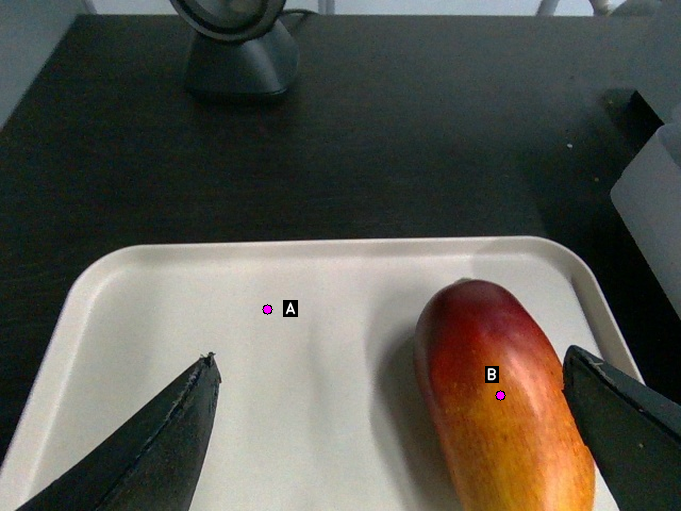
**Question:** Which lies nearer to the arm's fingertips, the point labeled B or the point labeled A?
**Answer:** the point labeled B

